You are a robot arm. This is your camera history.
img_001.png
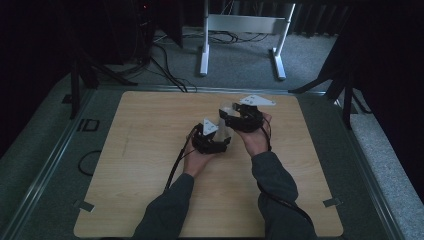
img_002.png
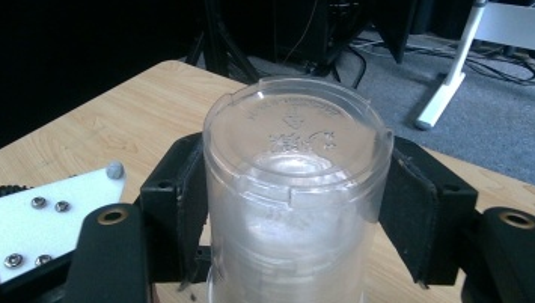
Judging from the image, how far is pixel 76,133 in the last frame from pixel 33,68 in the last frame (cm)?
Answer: 77.0 cm
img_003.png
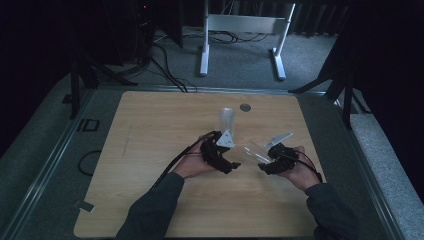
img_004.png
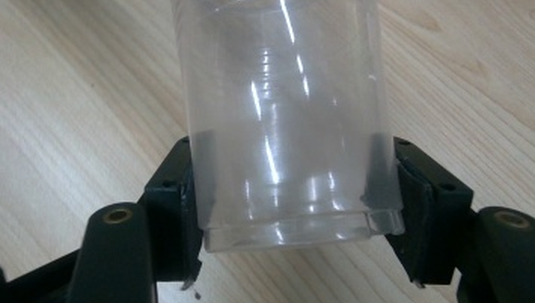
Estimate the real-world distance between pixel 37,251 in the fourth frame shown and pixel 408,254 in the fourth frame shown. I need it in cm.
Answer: 15.7 cm
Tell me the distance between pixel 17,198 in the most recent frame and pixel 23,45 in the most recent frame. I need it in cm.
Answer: 7.8 cm
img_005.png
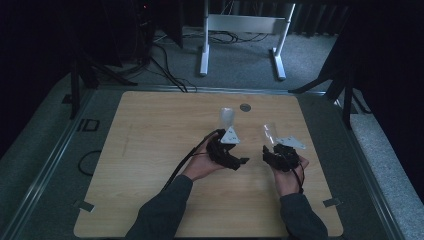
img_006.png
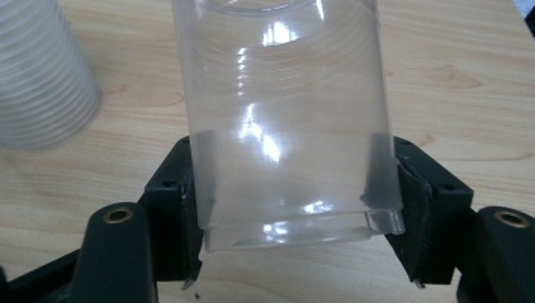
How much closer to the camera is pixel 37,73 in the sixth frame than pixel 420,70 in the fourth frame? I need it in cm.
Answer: 2.8 cm
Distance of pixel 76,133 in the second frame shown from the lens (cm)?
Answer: 43.6 cm
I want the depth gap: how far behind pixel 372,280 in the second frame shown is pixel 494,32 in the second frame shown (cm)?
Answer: 104.6 cm
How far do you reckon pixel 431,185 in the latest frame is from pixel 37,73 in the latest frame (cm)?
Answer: 17.9 cm
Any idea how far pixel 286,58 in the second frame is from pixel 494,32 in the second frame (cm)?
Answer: 90.4 cm
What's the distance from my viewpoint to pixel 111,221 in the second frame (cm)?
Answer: 6.6 cm
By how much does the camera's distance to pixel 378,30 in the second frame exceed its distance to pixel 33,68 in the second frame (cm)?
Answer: 78.7 cm
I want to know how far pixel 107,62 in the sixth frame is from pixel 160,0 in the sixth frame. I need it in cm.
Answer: 8.9 cm
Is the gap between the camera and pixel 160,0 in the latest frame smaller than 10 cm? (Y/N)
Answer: N
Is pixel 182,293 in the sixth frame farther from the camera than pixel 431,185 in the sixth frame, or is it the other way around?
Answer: pixel 182,293 in the sixth frame
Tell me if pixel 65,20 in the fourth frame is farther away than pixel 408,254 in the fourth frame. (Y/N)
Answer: Y
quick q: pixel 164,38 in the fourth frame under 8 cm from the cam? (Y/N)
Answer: N
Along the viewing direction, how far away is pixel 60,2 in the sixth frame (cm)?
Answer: 27.5 cm
